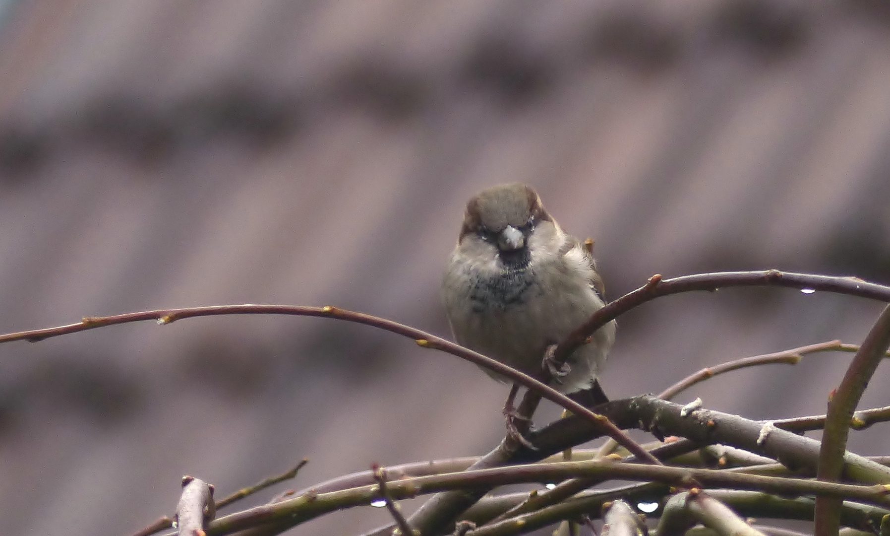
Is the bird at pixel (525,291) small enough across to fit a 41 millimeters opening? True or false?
false
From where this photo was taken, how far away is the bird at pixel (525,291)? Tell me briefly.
The distance from the camera to the bird at pixel (525,291) is 0.647 meters.
